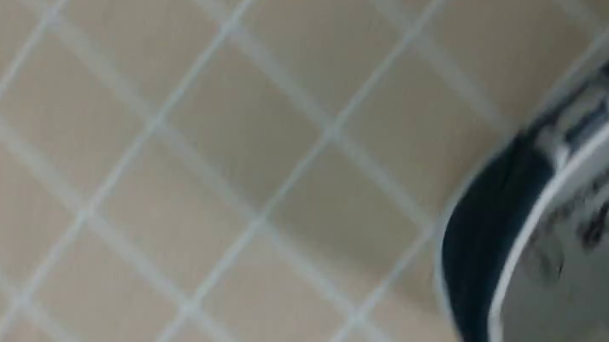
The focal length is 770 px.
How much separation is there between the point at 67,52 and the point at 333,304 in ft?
0.431

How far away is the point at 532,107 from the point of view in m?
0.264

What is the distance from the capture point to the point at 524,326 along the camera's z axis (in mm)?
223

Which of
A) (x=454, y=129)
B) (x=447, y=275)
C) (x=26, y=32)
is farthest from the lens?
(x=26, y=32)

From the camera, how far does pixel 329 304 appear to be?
28.3cm

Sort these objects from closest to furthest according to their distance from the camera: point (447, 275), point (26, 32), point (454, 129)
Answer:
point (447, 275), point (454, 129), point (26, 32)

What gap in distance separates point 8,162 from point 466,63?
0.170 m

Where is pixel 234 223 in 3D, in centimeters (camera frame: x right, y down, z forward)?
(-2.6, 1.9, 28.6)

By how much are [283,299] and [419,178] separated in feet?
0.222

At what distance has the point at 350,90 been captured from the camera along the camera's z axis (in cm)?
27.4

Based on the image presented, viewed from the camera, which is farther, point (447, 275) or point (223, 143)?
point (223, 143)

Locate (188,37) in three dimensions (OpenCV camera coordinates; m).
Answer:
(-0.040, -0.047, 0.282)

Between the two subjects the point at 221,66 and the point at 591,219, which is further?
the point at 221,66

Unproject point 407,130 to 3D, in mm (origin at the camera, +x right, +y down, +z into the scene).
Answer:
(36, -14, 272)

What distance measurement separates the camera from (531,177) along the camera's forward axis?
19.9 centimetres

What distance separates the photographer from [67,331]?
300 mm

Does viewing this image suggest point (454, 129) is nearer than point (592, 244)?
No

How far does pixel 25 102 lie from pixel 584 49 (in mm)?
199

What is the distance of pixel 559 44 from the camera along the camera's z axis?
26.0cm

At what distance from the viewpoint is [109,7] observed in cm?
28.5

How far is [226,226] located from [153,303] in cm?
4.1

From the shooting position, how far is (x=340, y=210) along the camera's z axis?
27.9cm

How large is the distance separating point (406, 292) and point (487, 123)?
67 mm
